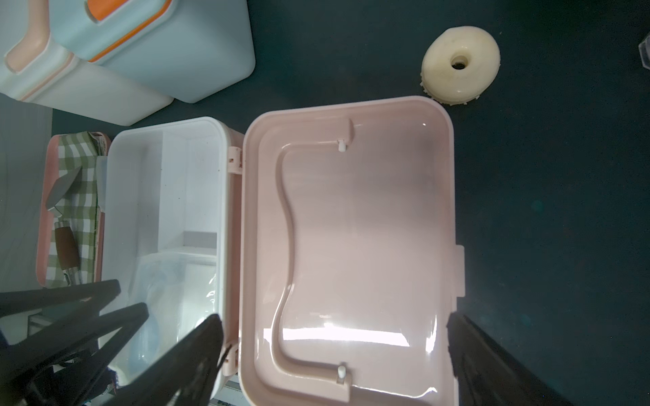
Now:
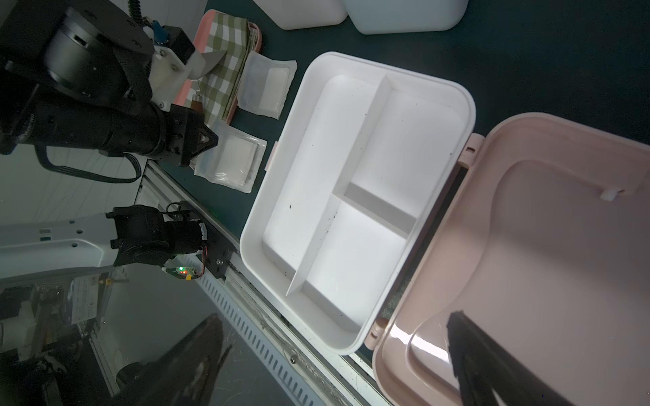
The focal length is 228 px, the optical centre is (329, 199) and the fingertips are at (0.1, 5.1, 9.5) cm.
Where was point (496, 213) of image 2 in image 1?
[284, 198]
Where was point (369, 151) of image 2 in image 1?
[188, 197]
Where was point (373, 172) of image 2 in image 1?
[196, 213]
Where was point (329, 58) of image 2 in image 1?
[121, 136]
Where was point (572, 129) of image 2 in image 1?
[300, 114]
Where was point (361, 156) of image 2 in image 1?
[184, 204]
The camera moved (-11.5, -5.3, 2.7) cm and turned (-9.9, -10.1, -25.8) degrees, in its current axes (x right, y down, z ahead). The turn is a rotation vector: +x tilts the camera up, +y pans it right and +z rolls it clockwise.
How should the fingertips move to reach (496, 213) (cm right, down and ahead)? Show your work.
In image 1: (284, 198)
Lens distortion: small
Corrected for the turn = (284, 198) rotated by (9.9, 10.1, 25.8) degrees = (337, 149)
Shift in x = 337 - 496 = -159 px
Pixels from centre = 337 - 329 = 8 px
Depth = (focal length × move right - pixels from centre × move ahead) / shift = (228 × (-11.5) - 8 × 2.7) / (-159) = (-2622 - 21.6) / (-159) = -2643.6 / (-159) = 16.6 cm
Right of the camera = (x - centre x) × depth / focal length = (496 - 329) × 16.6 / 228 = 12.2 cm
Down from the camera = (y - centre y) × depth / focal length = (213 - 199) × 16.6 / 228 = 1.0 cm
Offset = (right, down, depth) - fingertips = (12.2, 1.0, 16.6) - (0.1, 5.1, 9.5) = (12.1, -4.1, 7.1) cm
Is that point where the fingertips would close? no
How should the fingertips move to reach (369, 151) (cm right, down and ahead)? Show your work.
In image 1: (188, 197)
Lens distortion: small
Corrected for the turn = (188, 197) rotated by (9.9, 10.1, 25.8) degrees = (256, 110)
Shift in x = 256 - 369 = -113 px
Pixels from centre = 256 - 329 = -73 px
Depth = (focal length × move right - pixels from centre × move ahead) / shift = (228 × (-11.5) - (-73) × 2.7) / (-113) = (-2622 - (-197.1)) / (-113) = -2424.9 / (-113) = 21.5 cm
Right of the camera ≈ 3.7 cm
Down from the camera ≈ -4.2 cm
Offset = (right, down, depth) - fingertips = (3.7, -4.2, 21.5) - (0.1, 5.1, 9.5) = (3.6, -9.3, 12.0) cm
Is that point where the fingertips would close? no
